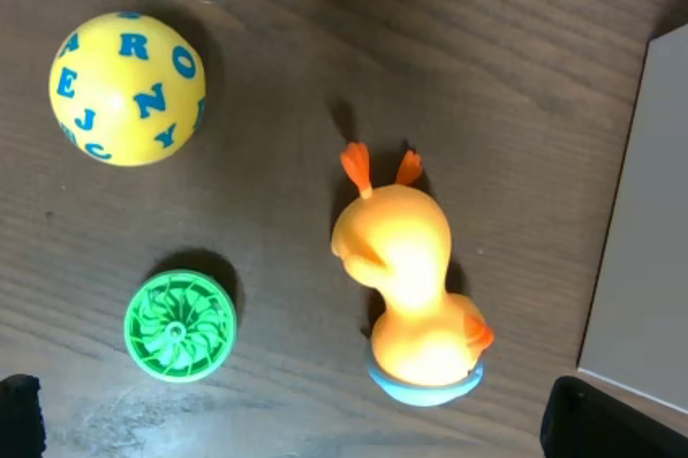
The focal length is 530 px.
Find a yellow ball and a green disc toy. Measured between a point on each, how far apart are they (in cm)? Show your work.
Yellow ball: pixel (128, 80), depth ≈ 20.3 cm
Green disc toy: pixel (178, 322), depth ≈ 24.0 cm
Gap in the image plane ≈ 10.2 cm
Depth gap = 24.0 − 20.3 = 3.7 cm
Straight-line distance = √(gap in the image plane² + depth gap²) = √(10.2² + 3.7²) = 10.9 cm
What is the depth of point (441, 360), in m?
0.227
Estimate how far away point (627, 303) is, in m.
0.256
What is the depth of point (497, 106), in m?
0.282
